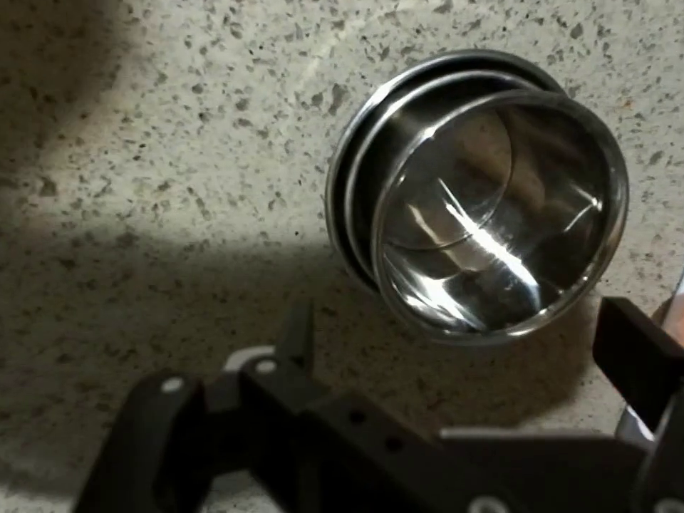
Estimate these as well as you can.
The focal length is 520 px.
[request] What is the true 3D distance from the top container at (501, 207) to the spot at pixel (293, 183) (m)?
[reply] 0.106
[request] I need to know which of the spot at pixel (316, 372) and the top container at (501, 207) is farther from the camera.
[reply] spot at pixel (316, 372)
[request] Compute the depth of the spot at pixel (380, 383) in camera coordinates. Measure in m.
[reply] 0.325
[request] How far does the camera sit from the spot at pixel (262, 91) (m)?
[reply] 0.239
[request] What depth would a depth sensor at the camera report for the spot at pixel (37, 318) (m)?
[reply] 0.265
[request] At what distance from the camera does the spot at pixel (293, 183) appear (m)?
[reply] 0.260
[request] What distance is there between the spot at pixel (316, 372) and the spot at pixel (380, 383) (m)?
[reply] 0.042
